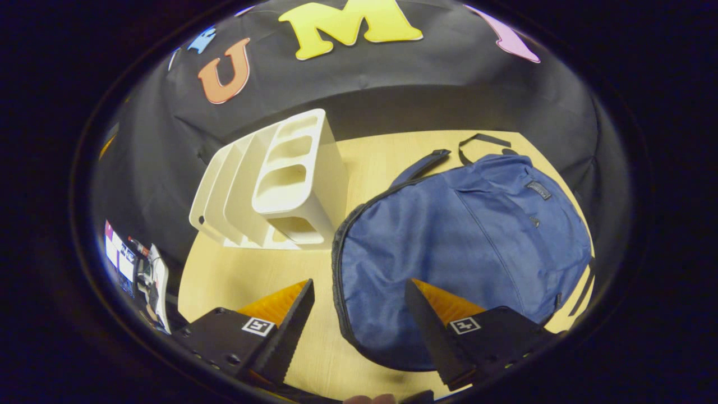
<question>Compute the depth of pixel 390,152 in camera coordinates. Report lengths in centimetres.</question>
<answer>50.0 centimetres or so.</answer>
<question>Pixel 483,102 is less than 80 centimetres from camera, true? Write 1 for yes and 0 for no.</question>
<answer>1</answer>
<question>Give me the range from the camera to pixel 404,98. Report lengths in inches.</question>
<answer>About 16.5 inches.</answer>
